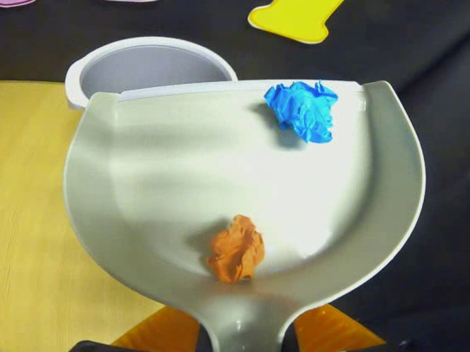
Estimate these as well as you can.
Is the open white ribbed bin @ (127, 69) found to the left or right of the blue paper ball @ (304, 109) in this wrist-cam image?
left
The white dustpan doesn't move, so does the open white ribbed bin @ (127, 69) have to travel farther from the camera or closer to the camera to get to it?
closer
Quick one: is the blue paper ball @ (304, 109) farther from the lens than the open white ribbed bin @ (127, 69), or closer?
closer
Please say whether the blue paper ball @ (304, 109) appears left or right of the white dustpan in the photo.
right
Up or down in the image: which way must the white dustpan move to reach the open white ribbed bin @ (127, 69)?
up
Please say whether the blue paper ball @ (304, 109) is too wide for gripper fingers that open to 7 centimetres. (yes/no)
no
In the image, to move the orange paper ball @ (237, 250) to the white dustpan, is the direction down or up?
up
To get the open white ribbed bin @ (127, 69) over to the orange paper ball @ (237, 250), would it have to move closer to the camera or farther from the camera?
closer
